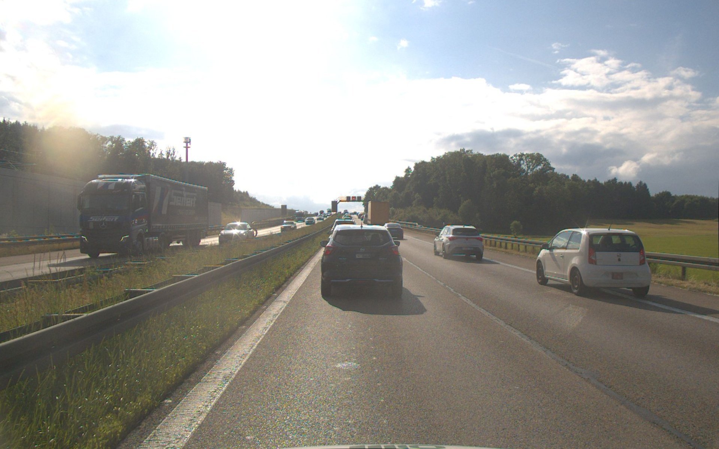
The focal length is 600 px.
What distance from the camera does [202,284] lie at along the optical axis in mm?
9259

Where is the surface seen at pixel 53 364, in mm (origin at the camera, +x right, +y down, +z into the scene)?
(-2260, 992, 4382)

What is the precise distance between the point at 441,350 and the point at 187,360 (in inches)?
120

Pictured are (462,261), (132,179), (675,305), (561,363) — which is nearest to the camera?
(561,363)

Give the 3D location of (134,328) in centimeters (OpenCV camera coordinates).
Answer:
(-237, 105, 621)

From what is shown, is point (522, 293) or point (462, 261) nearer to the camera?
point (522, 293)

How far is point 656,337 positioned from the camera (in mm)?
8466

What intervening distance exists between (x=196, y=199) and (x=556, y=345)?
3658 centimetres

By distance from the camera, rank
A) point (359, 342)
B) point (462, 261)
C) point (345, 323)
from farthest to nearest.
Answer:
1. point (462, 261)
2. point (345, 323)
3. point (359, 342)

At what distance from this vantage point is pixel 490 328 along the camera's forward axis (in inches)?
357

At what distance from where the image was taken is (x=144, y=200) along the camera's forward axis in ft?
100

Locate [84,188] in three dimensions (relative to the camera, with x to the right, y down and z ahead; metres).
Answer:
(-26.71, -2.93, 57.42)

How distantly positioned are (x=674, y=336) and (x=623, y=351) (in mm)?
1584

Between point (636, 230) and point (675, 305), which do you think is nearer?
point (675, 305)

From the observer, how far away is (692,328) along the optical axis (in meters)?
9.31

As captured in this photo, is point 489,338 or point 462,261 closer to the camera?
point 489,338

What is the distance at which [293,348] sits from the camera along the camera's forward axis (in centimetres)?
754

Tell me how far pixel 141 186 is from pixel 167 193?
3.75 metres

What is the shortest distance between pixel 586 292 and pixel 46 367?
11611 millimetres

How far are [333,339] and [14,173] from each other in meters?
45.6

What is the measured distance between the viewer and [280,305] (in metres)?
11.4

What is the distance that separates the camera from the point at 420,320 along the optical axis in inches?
378

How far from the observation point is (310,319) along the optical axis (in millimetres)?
9695
